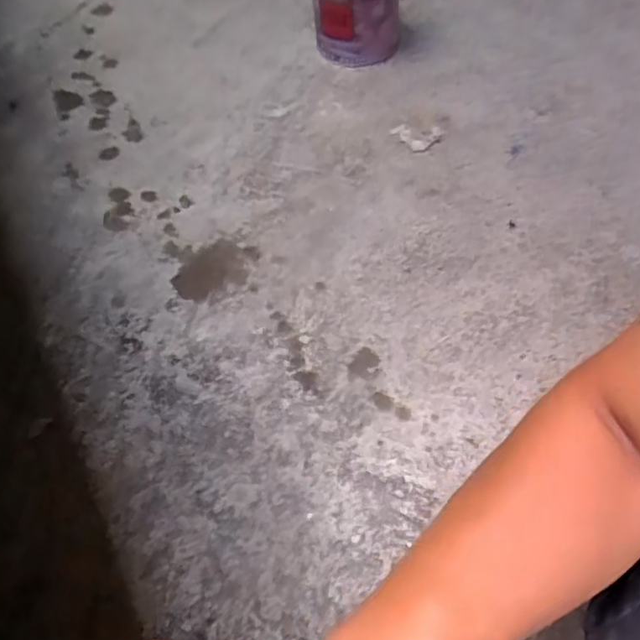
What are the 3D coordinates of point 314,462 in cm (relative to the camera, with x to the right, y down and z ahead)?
(-0.6, 16.9, 67.3)

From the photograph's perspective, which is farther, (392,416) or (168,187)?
(168,187)

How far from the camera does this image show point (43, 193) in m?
0.965

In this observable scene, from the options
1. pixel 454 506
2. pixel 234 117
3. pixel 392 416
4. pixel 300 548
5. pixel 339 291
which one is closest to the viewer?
pixel 454 506

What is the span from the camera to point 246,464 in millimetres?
675

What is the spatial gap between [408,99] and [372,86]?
6.7 cm

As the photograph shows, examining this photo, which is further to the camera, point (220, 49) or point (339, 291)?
point (220, 49)

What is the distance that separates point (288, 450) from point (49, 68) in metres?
0.921

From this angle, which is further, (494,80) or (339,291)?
(494,80)

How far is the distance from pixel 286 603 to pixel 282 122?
77.1 cm

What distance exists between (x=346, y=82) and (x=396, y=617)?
0.971 meters

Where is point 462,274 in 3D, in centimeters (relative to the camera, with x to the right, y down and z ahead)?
(19.9, -6.2, 79.7)

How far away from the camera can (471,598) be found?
26.7cm

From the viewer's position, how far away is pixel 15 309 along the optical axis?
838 millimetres

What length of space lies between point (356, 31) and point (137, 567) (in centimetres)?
92.5

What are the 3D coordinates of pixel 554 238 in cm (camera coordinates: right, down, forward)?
(34.5, -11.8, 83.5)

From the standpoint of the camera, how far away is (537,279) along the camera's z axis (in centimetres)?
79.4

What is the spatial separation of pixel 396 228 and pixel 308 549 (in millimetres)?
476

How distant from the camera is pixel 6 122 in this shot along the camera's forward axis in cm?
109.3

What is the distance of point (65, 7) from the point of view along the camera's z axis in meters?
1.270

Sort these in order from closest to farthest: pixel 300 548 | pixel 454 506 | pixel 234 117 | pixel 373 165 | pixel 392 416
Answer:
pixel 454 506 < pixel 300 548 < pixel 392 416 < pixel 373 165 < pixel 234 117

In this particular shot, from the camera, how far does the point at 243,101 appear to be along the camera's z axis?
1.037 metres

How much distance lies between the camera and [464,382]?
0.719 m
